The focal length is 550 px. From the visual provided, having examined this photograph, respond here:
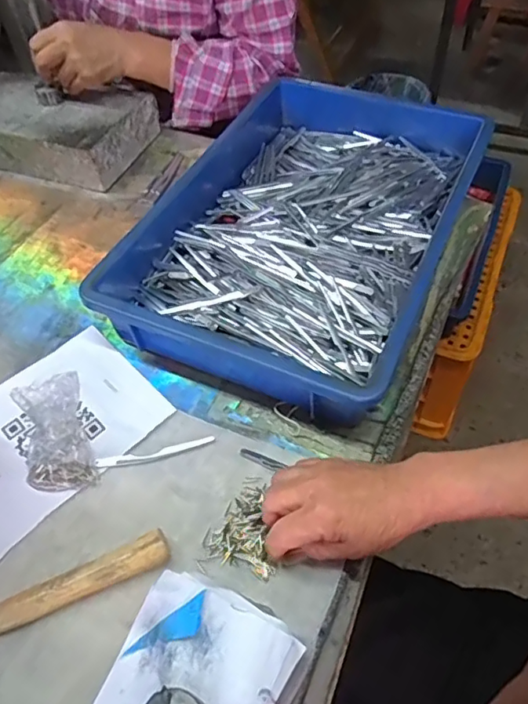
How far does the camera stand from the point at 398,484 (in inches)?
14.89

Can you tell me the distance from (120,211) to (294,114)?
0.849ft

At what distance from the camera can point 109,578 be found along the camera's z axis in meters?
0.407

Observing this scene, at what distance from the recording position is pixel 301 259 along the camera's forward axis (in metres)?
0.564

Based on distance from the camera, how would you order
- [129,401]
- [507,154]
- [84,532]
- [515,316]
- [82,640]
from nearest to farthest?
[82,640], [84,532], [129,401], [515,316], [507,154]

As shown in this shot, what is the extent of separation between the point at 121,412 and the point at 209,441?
8.6cm

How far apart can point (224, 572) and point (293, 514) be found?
0.079m

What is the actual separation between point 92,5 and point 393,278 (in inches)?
22.37

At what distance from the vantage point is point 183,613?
0.357 m

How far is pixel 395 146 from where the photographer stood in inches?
26.77

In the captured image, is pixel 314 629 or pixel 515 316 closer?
pixel 314 629

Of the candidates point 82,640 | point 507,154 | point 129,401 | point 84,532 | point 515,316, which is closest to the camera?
point 82,640

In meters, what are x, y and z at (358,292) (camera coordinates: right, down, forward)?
(0.092, -0.059, 0.534)

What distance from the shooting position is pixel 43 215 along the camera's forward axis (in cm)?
67.2

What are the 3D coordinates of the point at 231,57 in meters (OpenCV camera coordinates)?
(-0.043, -0.386, 0.721)

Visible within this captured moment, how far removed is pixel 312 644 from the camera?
37.5 cm

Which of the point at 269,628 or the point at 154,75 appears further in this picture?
the point at 154,75

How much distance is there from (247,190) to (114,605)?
46.0 cm

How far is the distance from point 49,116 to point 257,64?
0.281 m

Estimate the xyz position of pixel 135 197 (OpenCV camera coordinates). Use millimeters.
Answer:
(-160, -192, 689)

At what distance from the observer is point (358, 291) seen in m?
0.534

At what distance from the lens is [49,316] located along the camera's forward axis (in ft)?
1.892

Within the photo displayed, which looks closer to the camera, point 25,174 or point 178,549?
point 178,549
